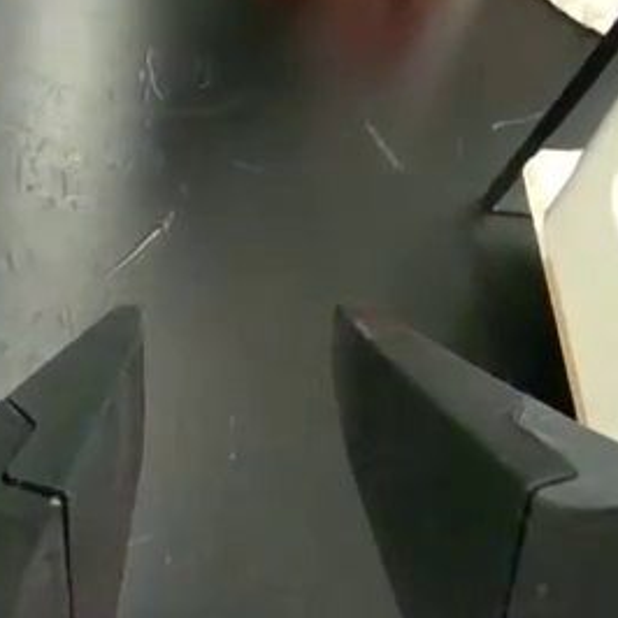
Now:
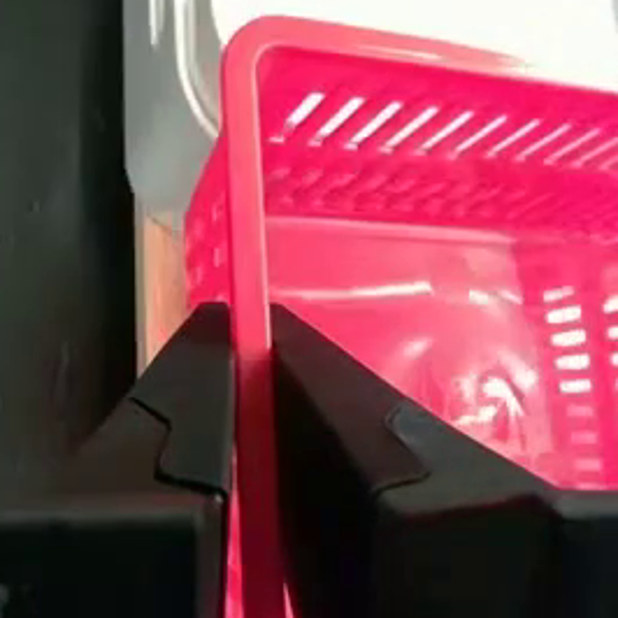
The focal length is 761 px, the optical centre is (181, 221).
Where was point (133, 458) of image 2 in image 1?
on the gripper
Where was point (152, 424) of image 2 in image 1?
on the gripper
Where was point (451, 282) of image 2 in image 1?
out of view
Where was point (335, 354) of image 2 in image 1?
on the gripper
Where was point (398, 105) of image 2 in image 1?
out of view
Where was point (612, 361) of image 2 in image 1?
out of view
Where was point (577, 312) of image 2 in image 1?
out of view
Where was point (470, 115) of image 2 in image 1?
out of view
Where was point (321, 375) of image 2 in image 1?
on the gripper
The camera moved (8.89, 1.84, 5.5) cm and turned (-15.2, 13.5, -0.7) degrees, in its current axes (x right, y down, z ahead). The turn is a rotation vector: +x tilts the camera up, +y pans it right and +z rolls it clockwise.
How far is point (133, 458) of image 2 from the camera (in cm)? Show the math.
In image 1: it moves with the camera, so can't triangulate
Depth ≈ 6.5 cm
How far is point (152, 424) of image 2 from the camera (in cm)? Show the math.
In image 1: it moves with the camera, so can't triangulate
Depth ≈ 7.1 cm
